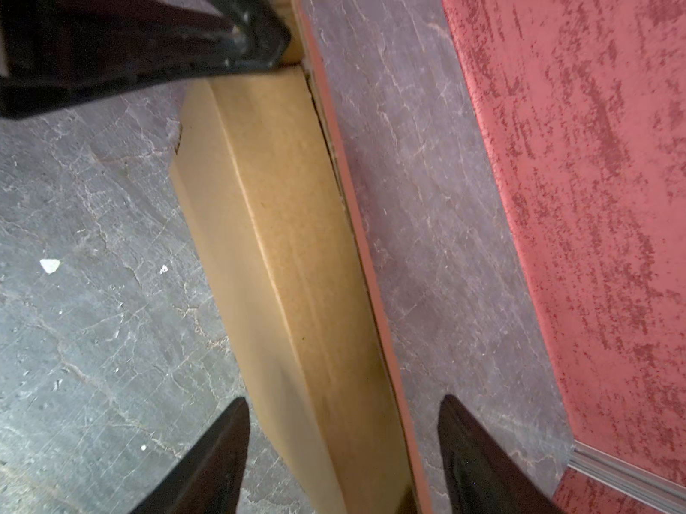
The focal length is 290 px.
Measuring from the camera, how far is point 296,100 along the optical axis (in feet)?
0.339

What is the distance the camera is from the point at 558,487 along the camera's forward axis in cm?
54.5

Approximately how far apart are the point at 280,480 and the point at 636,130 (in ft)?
1.582

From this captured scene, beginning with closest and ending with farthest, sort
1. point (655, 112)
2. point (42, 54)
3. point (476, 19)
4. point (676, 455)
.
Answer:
point (42, 54)
point (655, 112)
point (476, 19)
point (676, 455)

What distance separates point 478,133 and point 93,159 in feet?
1.411

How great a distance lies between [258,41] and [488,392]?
1.482 feet

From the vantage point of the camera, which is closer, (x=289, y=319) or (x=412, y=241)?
(x=289, y=319)

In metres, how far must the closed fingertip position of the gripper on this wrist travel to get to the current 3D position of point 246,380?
0.149

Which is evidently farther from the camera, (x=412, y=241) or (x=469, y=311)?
(x=469, y=311)

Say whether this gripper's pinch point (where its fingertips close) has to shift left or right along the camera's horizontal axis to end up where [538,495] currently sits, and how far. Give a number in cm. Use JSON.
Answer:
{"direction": "right", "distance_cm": 4.2}

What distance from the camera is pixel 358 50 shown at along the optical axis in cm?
30.0

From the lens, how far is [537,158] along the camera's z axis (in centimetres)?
39.6

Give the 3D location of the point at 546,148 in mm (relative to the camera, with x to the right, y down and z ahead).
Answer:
(270, -135, 384)

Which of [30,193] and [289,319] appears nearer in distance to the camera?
[289,319]

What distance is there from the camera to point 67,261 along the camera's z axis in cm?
17.8

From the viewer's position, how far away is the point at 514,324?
43.9cm

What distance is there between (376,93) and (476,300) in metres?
0.277

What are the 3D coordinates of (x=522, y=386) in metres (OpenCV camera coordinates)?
(0.272, 0.184, 0.446)

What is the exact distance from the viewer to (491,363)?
406 millimetres

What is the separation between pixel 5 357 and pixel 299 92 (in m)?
0.217

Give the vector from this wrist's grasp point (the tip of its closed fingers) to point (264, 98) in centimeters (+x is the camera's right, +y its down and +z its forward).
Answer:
(-2.5, -10.0, 0.4)

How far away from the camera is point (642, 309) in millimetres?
383

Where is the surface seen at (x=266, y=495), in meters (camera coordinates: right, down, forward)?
(-0.063, 0.183, 0.241)

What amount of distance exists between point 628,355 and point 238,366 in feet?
1.747

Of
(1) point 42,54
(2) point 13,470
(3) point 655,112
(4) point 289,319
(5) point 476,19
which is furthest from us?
(5) point 476,19

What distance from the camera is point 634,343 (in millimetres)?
410

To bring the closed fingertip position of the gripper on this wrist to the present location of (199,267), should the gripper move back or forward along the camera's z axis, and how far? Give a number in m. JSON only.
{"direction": "forward", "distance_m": 0.122}
